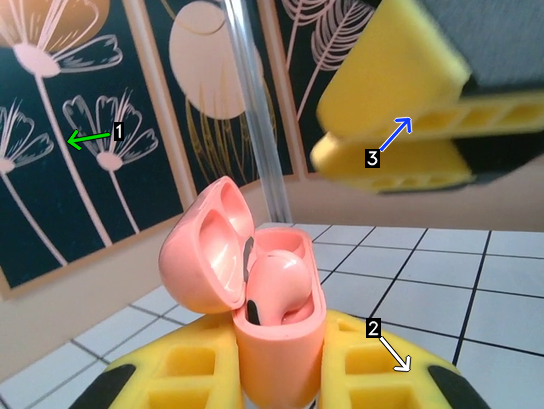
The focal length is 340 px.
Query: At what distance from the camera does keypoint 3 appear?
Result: About 0.089 meters.
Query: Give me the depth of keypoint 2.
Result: About 0.060 meters.
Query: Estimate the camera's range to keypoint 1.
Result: About 0.518 meters.
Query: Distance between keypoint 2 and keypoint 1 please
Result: About 0.584 meters.
